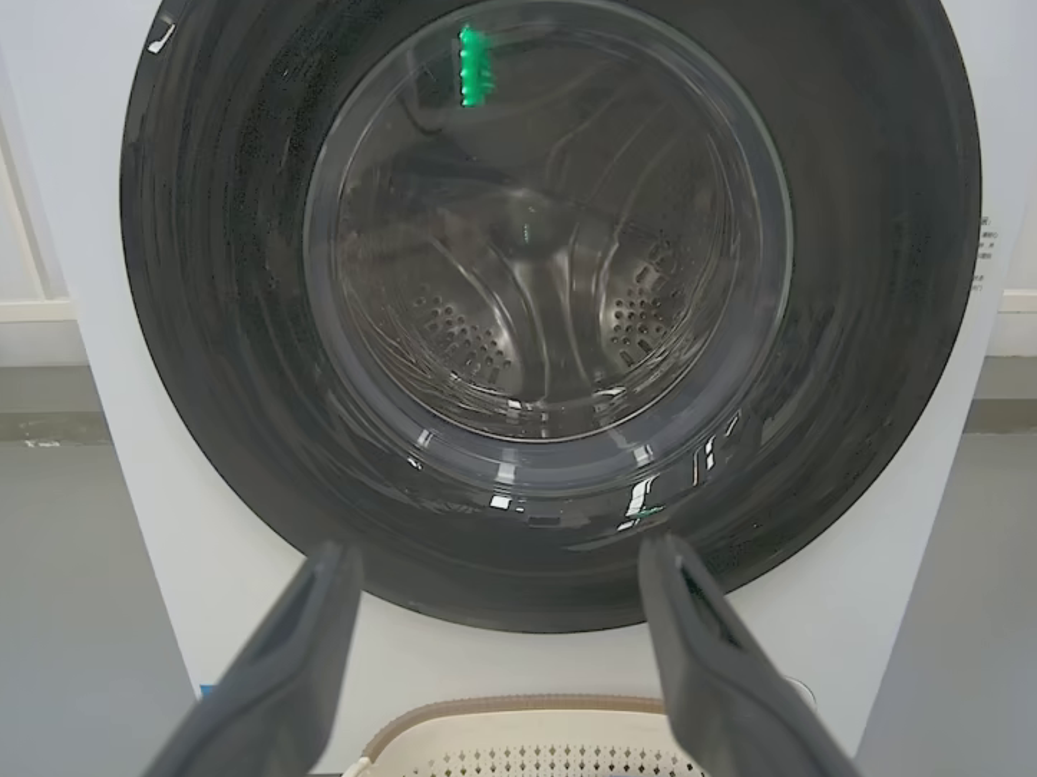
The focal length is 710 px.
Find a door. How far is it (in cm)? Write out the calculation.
Location: (895, 224)
Edge pixels: (131, 283), (970, 283)
Span in pixels = 970 - 131 = 839 px
Actual span ≈ 47.8 cm
Depth = focal length * actual span / span in pixels = 710 * 47.8 / 839 = 40.5 cm
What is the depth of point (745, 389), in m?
0.467
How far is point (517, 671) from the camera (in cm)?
58.0
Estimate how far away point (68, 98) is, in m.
0.382
